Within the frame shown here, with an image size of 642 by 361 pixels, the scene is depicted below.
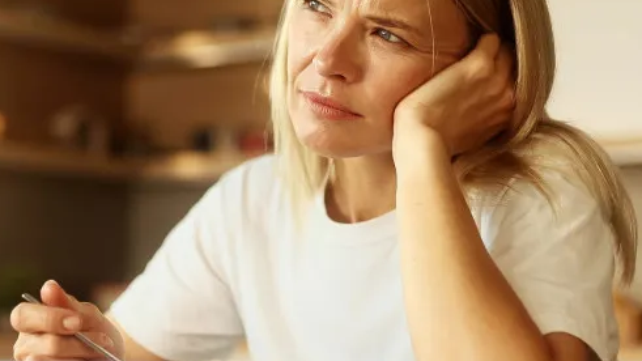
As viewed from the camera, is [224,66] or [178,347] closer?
[178,347]

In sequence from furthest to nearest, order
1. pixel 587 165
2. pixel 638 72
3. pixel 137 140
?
1. pixel 137 140
2. pixel 638 72
3. pixel 587 165

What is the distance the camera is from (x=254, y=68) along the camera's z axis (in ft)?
14.5

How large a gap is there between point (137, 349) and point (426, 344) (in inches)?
20.7

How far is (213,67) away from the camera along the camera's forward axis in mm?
4553

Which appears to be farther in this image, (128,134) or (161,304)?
(128,134)

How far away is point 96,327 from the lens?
1223mm

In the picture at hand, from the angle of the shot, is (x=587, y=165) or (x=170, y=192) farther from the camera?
(x=170, y=192)

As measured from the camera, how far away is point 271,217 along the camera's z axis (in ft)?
5.09

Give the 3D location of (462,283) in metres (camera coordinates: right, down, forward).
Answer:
(0.11, 0.08, 1.10)

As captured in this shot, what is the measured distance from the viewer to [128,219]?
15.5 ft

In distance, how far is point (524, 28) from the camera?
138 centimetres

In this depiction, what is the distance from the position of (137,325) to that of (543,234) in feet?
1.67

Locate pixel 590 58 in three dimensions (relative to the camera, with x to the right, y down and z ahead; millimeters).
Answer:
(686, -312, 3466)

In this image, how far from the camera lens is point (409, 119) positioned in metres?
1.28

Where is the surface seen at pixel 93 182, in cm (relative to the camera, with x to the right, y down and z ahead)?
(-77, 1, 455)

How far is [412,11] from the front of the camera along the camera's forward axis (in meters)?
1.33

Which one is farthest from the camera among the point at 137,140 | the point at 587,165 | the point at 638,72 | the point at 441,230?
the point at 137,140

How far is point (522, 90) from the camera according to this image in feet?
4.54

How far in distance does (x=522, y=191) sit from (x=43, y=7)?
3.05 meters

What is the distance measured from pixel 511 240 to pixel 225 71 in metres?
3.32

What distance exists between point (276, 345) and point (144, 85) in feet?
10.9

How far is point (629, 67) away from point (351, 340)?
2185mm
